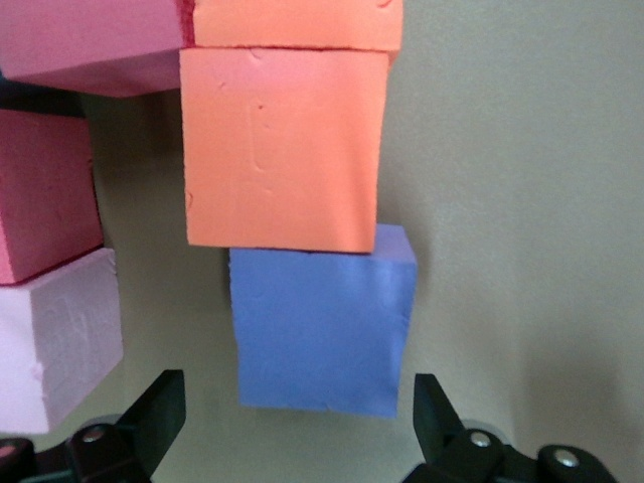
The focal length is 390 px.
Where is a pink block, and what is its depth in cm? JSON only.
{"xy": [61, 342], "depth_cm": 15.9}
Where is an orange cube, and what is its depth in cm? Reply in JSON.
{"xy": [283, 123], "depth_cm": 11.2}
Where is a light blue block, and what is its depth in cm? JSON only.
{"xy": [323, 317], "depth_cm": 12.8}
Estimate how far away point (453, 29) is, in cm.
15.7
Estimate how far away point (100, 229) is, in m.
0.190
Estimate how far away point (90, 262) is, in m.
0.175
